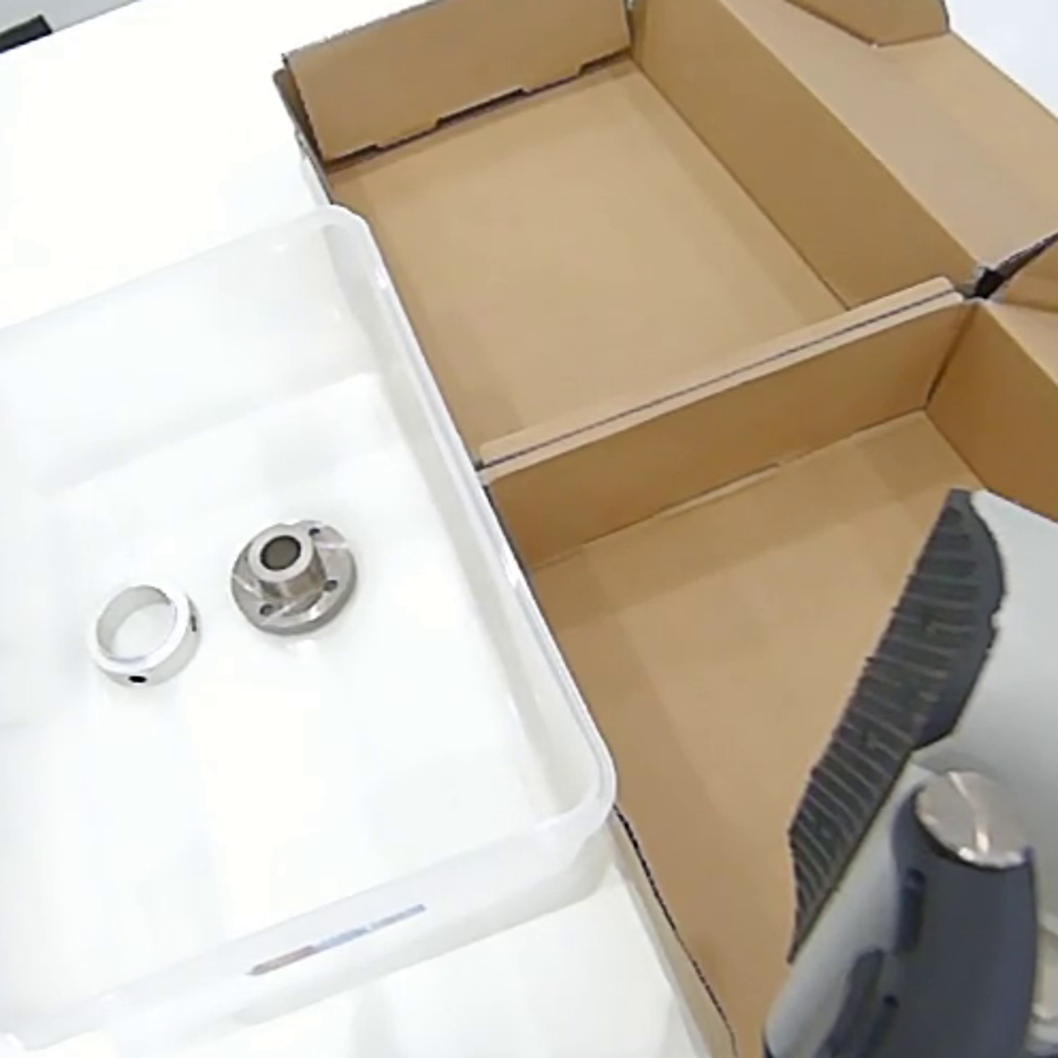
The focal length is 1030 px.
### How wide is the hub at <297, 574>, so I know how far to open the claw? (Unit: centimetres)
5.6 cm, roughly.

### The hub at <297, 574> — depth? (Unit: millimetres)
438 mm from the camera.

